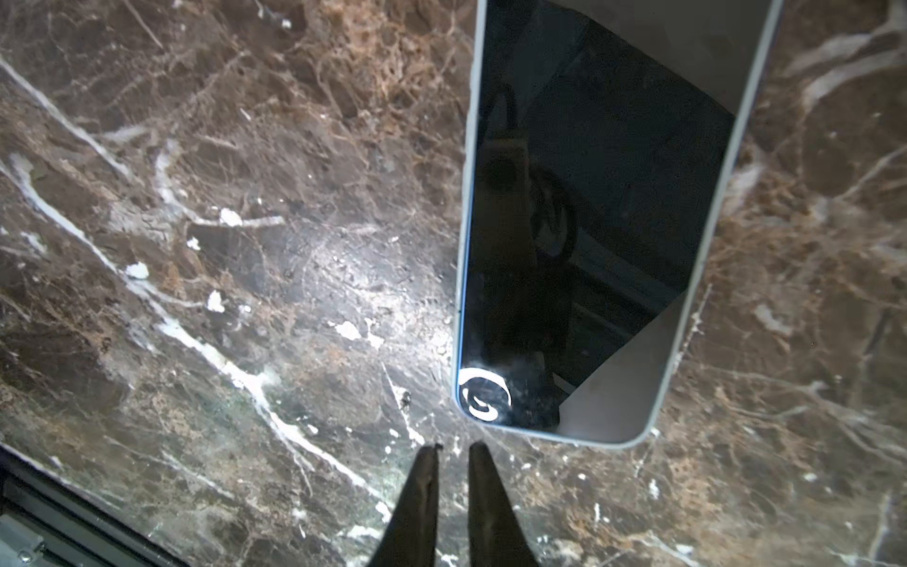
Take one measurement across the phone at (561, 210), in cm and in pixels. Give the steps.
True size ≈ 7.8 cm
Edges: (463, 201), (714, 225)
Size in the image = √((714 - 463)² + (225 - 201)²) = 252 px
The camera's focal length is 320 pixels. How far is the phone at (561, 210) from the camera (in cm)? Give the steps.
Distance from the camera = focal length × true size / size in the image = 320 × 7.8 / 252 = 9.9 cm
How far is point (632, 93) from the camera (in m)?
0.09
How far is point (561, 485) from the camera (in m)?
0.14
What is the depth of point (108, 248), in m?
0.14
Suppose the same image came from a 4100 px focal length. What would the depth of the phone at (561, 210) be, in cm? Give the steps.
Distance from the camera = focal length × true size / size in the image = 4100 × 7.8 / 252 = 126.9 cm
